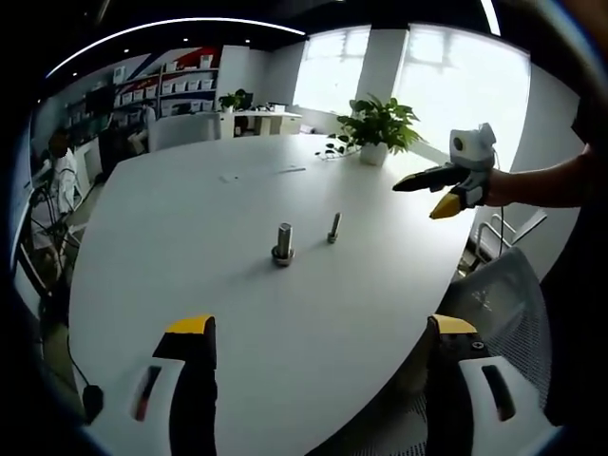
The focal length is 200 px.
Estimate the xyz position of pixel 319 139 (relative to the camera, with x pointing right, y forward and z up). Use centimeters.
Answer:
(2.9, 126.9, 63.6)

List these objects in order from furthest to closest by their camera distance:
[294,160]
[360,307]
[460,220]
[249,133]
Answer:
[249,133]
[294,160]
[460,220]
[360,307]

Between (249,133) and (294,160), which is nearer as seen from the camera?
(294,160)

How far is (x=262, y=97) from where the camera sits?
426.4cm

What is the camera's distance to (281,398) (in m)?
0.153

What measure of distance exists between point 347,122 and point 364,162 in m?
0.220

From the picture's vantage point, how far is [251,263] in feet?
0.982

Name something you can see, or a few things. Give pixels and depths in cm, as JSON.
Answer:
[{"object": "large bolt", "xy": [283, 245], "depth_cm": 29.0}, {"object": "small bolt", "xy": [333, 233], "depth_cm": 37.1}, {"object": "potted plant", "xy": [380, 123], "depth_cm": 80.2}]

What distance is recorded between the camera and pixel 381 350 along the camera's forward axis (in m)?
0.215

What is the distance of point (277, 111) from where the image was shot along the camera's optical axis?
3105mm

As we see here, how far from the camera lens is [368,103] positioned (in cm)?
79.0

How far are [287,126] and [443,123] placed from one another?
2.426 meters

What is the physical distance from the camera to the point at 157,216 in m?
0.342

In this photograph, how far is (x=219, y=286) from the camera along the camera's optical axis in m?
0.252

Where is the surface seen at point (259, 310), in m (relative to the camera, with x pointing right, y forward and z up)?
(-0.071, 0.238, -0.099)

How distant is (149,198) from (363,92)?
3.184 meters

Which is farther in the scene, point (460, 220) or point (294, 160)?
point (294, 160)

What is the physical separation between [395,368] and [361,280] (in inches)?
5.88
